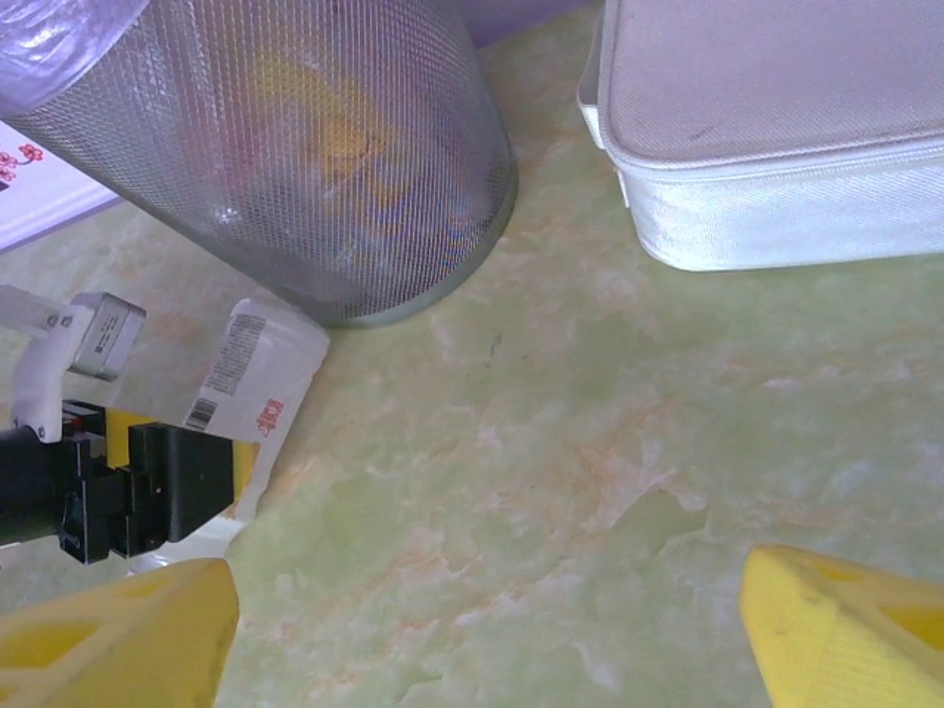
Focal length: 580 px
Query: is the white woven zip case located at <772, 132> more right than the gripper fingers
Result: yes
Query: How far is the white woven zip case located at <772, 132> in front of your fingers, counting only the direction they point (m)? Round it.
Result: 0.20
